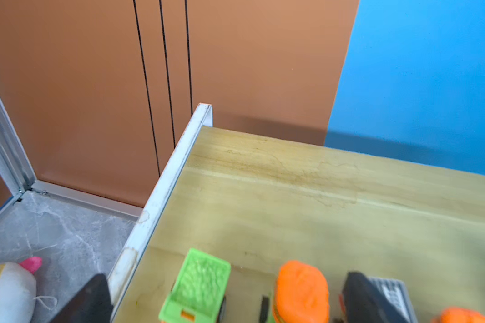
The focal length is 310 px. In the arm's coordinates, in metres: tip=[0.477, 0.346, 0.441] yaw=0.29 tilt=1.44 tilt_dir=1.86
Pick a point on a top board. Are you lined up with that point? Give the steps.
Top board: pixel (367, 199)
Spot straight below the gripper: below the picture
Offset right in the picture ≈ 0.107 m
Offset up in the picture ≈ 0.113 m
Picture right, in the arm's axes = (cos(yaw), sin(yaw)) = (cos(0.29), sin(0.29)) = (0.958, 0.286)
Picture up, in the arm's axes = (-sin(yaw), cos(yaw)) = (-0.286, 0.958)
Move = offset right × picture right + offset up × picture up = 0.107 × (0.958, 0.286) + 0.113 × (-0.286, 0.958) = (0.070, 0.139) m
New position = tip + move = (0.477, 0.346) + (0.070, 0.139) = (0.547, 0.485) m
Distance to move = √(0.070² + 0.139²) = 0.156 m
Lined up (within 0.02 m)? 0.156 ≥ 0.02, so no
